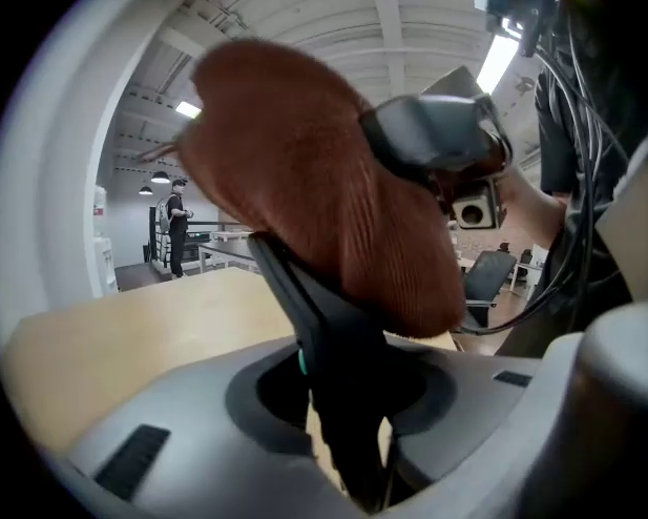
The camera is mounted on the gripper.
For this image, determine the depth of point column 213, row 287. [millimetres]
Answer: 536 millimetres
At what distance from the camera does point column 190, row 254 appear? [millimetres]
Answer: 3286 millimetres
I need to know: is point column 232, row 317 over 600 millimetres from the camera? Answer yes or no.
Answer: No
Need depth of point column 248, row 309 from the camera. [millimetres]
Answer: 432 millimetres
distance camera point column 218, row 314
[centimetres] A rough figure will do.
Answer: 38 centimetres
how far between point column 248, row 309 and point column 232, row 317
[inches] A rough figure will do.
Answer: 2 inches
